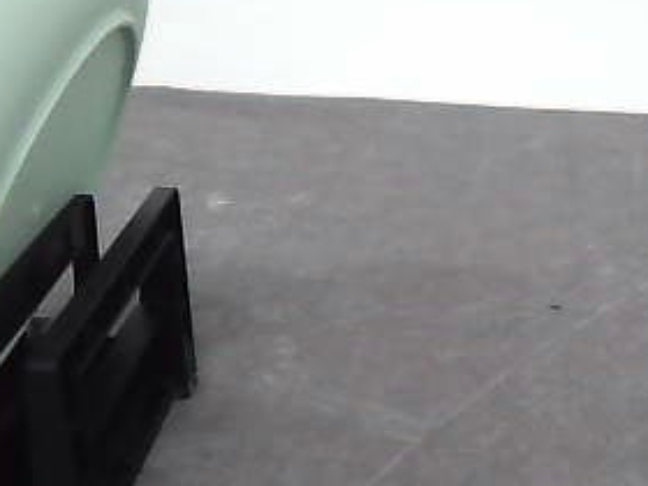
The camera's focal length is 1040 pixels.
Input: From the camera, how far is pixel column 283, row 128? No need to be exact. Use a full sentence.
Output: The range from the camera to pixel column 283, row 128 is 0.67 m.
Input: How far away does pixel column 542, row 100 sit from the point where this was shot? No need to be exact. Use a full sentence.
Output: The distance from the camera to pixel column 542, row 100 is 0.72 m.
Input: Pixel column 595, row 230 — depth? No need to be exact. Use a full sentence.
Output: In camera coordinates, pixel column 595, row 230 has a depth of 0.53 m.
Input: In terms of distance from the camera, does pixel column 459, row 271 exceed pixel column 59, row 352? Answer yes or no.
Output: Yes
